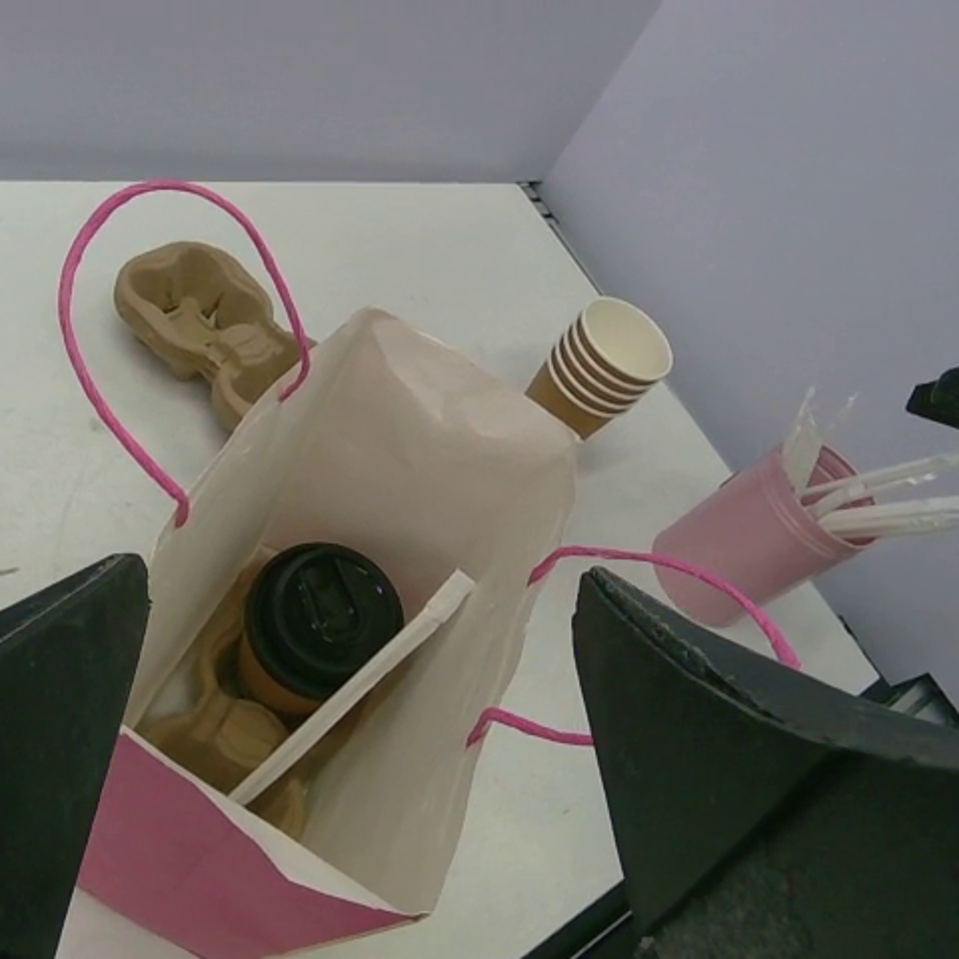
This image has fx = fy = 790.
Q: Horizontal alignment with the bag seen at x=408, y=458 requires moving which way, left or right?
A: right
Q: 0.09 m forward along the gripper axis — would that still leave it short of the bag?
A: yes
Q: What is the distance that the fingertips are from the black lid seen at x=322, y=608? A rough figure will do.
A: 0.27 m
